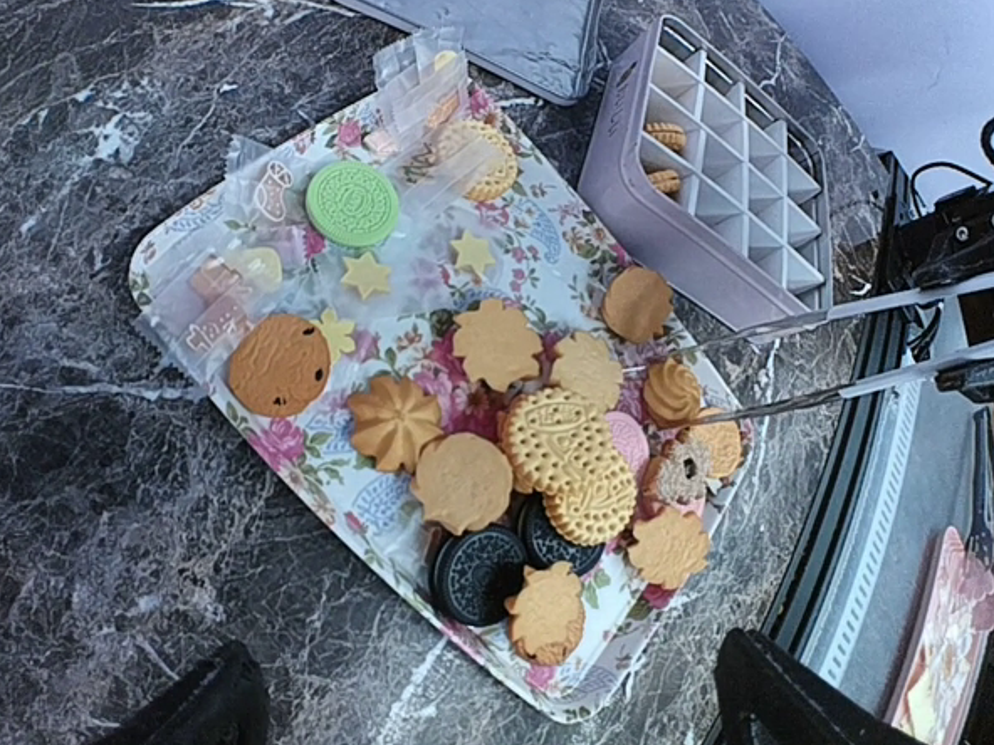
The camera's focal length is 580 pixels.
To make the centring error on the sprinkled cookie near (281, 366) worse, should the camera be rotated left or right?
right
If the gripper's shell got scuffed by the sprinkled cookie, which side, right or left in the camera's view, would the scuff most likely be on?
left
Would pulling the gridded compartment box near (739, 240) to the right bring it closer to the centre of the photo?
no
